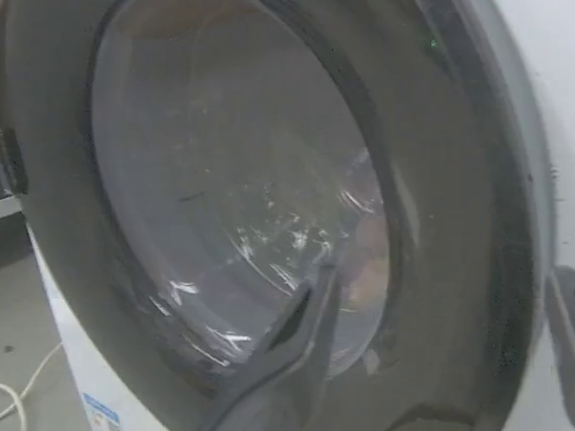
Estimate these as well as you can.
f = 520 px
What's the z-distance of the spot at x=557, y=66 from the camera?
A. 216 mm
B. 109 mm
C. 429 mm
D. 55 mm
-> A. 216 mm
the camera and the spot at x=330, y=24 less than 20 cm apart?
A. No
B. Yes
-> A. No
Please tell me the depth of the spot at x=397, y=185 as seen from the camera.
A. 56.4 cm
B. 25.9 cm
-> B. 25.9 cm
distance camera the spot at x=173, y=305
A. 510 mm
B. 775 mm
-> A. 510 mm
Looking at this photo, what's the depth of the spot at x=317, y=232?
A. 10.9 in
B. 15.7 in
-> B. 15.7 in
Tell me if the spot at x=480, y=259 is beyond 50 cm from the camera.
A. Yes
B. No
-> B. No
